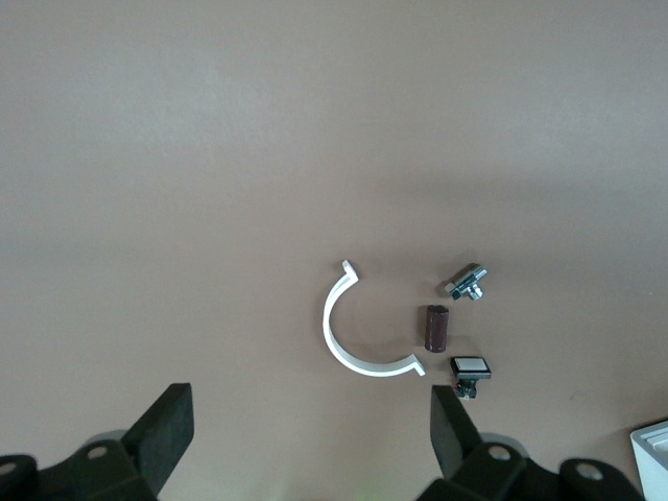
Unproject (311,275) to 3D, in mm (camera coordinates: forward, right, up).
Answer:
(560, -36, -28)

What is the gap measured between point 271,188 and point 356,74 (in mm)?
176

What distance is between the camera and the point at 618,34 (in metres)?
0.481

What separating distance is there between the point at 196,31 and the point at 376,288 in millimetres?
393

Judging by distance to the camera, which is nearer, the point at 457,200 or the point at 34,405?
the point at 457,200

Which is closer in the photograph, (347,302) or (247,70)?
(247,70)

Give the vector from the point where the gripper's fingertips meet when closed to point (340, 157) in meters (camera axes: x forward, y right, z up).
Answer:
(0.354, 0.015, 0.187)

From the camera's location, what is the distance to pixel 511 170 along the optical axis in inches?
20.61

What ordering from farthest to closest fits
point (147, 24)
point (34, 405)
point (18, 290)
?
point (34, 405)
point (18, 290)
point (147, 24)

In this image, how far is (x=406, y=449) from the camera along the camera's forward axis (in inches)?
25.08

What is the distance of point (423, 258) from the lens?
0.554m

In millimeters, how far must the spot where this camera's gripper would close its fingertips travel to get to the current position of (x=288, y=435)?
518

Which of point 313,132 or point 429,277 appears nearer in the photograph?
point 313,132

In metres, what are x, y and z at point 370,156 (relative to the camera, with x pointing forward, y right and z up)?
(0.518, 0.042, 0.127)

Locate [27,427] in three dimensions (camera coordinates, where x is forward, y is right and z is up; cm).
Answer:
(62.3, -48.0, -26.8)

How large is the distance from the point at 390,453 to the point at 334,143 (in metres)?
0.482

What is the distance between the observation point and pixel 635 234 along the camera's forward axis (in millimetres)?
546

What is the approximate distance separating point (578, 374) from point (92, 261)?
72.3 cm

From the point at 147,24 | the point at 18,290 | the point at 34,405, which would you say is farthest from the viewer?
the point at 34,405

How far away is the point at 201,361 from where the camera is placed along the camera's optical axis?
595mm

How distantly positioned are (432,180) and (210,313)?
14.08 inches

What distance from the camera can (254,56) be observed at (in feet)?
1.592

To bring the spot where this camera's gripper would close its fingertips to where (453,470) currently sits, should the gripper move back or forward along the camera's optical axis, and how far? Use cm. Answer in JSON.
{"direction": "back", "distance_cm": 7.3}

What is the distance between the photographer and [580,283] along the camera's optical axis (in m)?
0.565

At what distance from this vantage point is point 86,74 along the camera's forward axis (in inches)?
19.26

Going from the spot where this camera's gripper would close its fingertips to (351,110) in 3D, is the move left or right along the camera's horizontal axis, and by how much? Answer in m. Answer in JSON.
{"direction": "right", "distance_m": 0.028}

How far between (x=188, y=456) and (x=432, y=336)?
1.414 feet
